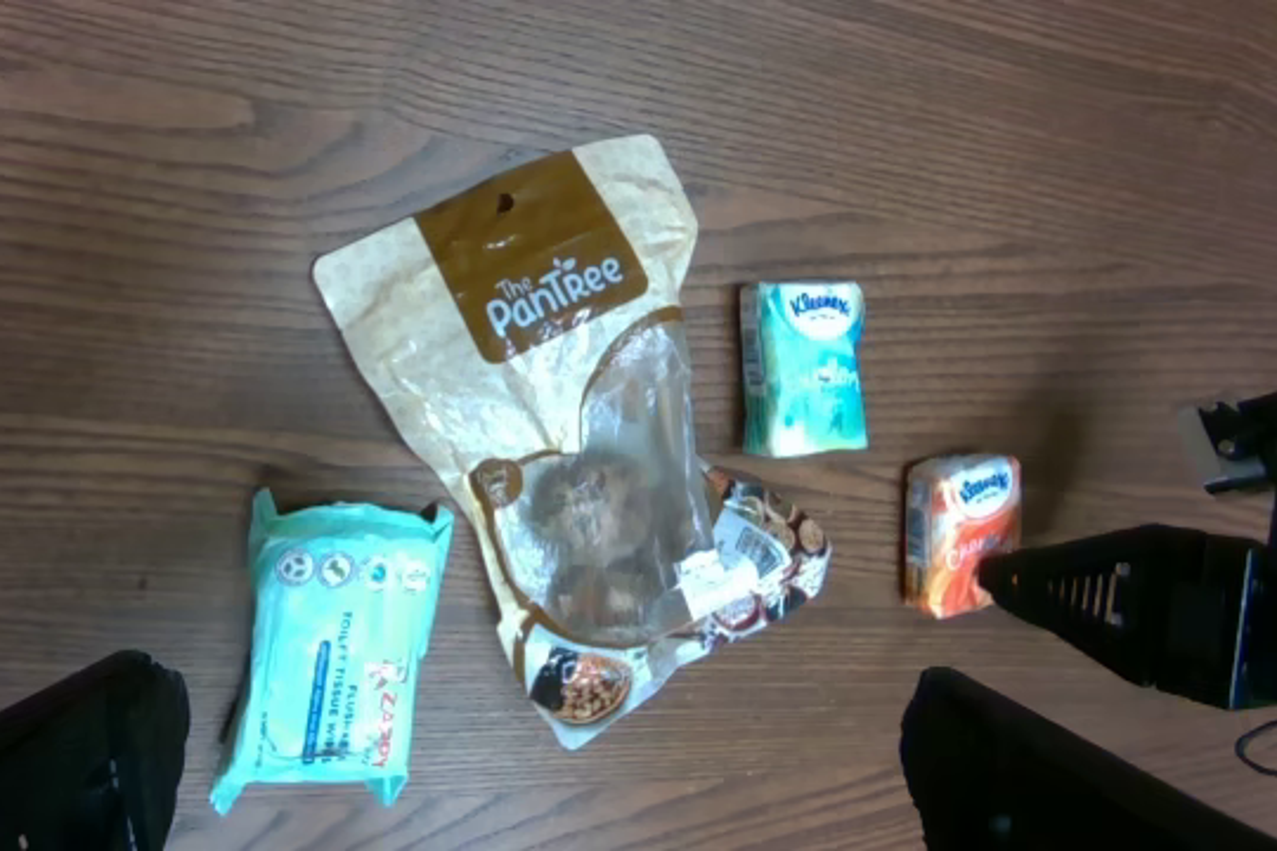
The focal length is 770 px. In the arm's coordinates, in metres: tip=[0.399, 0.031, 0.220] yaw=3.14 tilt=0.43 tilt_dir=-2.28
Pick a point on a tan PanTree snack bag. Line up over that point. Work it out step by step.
Tan PanTree snack bag: pixel (504, 306)
Spot straight below the gripper: (375, 438)
Gap right in the image ≈ 0.045 m
Gap up in the image ≈ 0.052 m
Image right, in the arm's axes = (cos(yaw), sin(yaw)) = (cos(3.14), sin(3.14)) = (-1.000, 0.002)
Image up, in the arm's axes = (-sin(yaw), cos(yaw)) = (-0.002, -1.000)
Move = gap right × image right + gap up × image up = 0.045 × (-1.000, 0.002) + 0.052 × (-0.002, -1.000) = (-0.045, -0.052) m
Goal = tip + move = (0.399, 0.031) + (-0.045, -0.052) = (0.354, -0.021) m
Length of the move = √((-0.045)² + (-0.052)²) = 0.069 m
Lined up already (within 0.02 m)? 0.069 ≥ 0.02, so no
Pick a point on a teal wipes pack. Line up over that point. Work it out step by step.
Teal wipes pack: pixel (800, 317)
Spot straight below the gripper: (375, 438)
Gap right in the image ≈ 0.173 m
Gap up in the image ≈ 0.049 m
Image right, in the arm's axes = (cos(yaw), sin(yaw)) = (cos(3.14), sin(3.14)) = (-1.000, 0.002)
Image up, in the arm's axes = (-sin(yaw), cos(yaw)) = (-0.002, -1.000)
Move = gap right × image right + gap up × image up = 0.173 × (-1.000, 0.002) + 0.049 × (-0.002, -1.000) = (-0.173, -0.049) m
Goal = tip + move = (0.399, 0.031) + (-0.173, -0.049) = (0.226, -0.018) m
Length of the move = √((-0.173)² + (-0.049)²) = 0.180 m
Lined up already (within 0.02 m)? 0.180 ≥ 0.02, so no
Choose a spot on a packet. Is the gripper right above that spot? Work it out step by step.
Packet: pixel (348, 559)
Spot straight below the gripper: (375, 438)
Gap right in the image ≈ -0.013 m
Gap up in the image ≈ -0.044 m
Image right, in the arm's axes = (cos(yaw), sin(yaw)) = (cos(3.14), sin(3.14)) = (-1.000, 0.002)
Image up, in the arm's axes = (-sin(yaw), cos(yaw)) = (-0.002, -1.000)
Move = gap right × image right + gap up × image up = -0.013 × (-1.000, 0.002) + (-0.044) × (-0.002, -1.000) = (0.013, 0.044) m
Goal = tip + move = (0.399, 0.031) + (0.013, 0.044) = (0.412, 0.075) m
Length of the move = √(0.013² + 0.044²) = 0.046 m
Lined up (within 0.02 m)? 0.046 ≥ 0.02, so no
